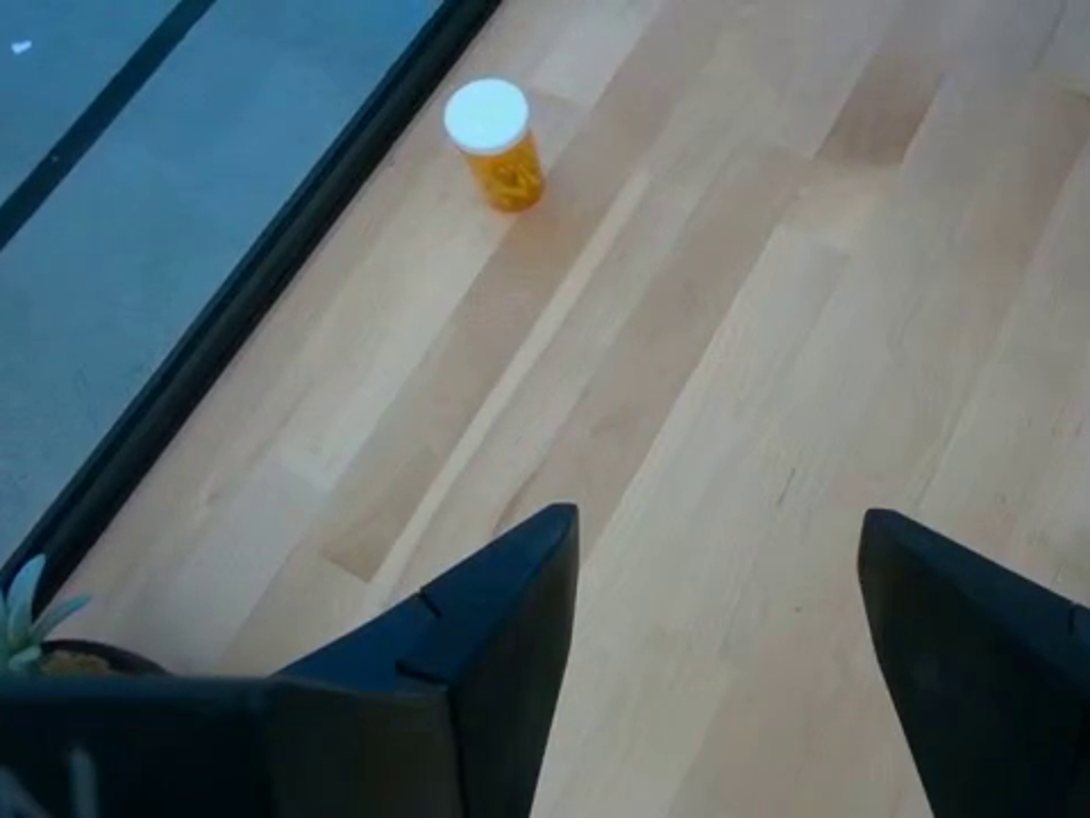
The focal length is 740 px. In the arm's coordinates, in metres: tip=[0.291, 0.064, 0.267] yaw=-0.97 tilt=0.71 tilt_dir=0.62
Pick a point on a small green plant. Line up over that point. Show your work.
Small green plant: pixel (14, 625)
Where the gripper would land: (687, 647)
Error right in the image ~ -0.287 m
Error up in the image ~ 0.004 m
Image right, in the arm's axes = (cos(yaw), sin(yaw)) = (cos(-0.97), sin(-0.97)) = (0.565, -0.825)
Image up, in the arm's axes = (-sin(yaw), cos(yaw)) = (0.825, 0.565)
Move = error right * image right + error up * image up = -0.287 * (0.565, -0.825) + 0.004 * (0.825, 0.565) = (-0.159, 0.239) m
Goal = tip + move = (0.291, 0.064) + (-0.159, 0.239) = (0.132, 0.303) m
Length of the move = sqrt((-0.159)**2 + 0.239**2) = 0.287 m
Already lined up (within 0.02 m)? 0.287 >= 0.02, so no
